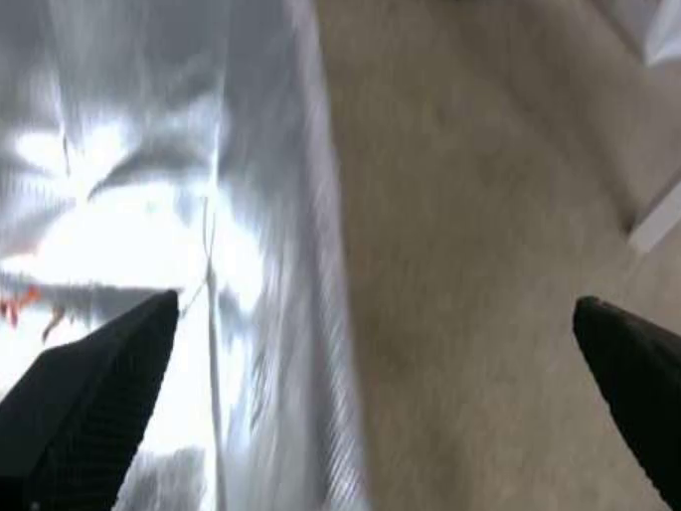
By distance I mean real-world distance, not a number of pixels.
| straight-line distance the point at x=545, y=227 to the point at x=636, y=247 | 149 mm. |
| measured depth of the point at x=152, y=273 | 395 mm. |
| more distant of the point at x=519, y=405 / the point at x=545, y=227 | The point at x=545, y=227. |
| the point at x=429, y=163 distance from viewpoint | 607 mm. |
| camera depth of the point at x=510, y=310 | 521 mm. |
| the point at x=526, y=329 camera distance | 514 mm. |
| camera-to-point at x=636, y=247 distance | 654 mm. |
